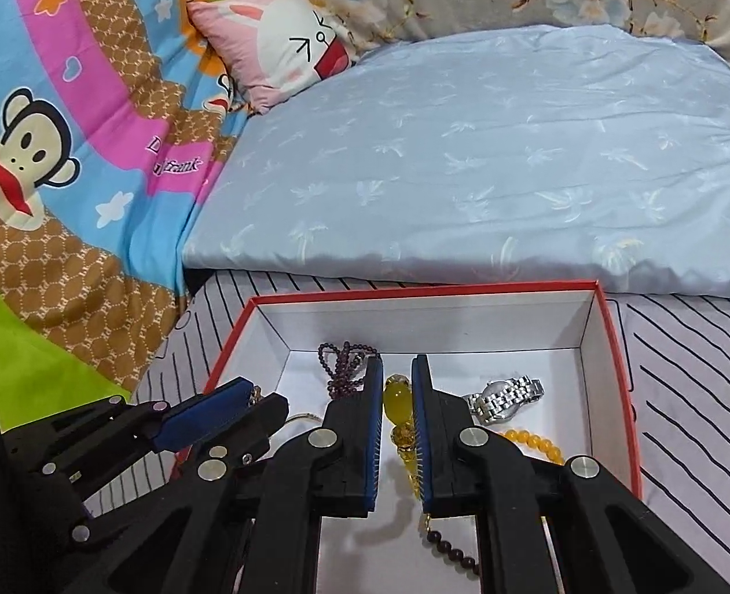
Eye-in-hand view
Who's farther from the camera here, point (361,312) or point (334,561)?
Point (361,312) is further away.
Let me know the depth of point (597,284). I need it in centimeters. No need to be exact.
Roughly 17 centimetres.
By how much does the camera's distance to point (296,314) exceed its distance to point (426,422)? I need it in centimeters. No need to be exact.
Depth difference is 16 centimetres.
Find the distance between point (447,390) and the camera. I need it in centimeters. No need to be exact.
22 centimetres from the camera.
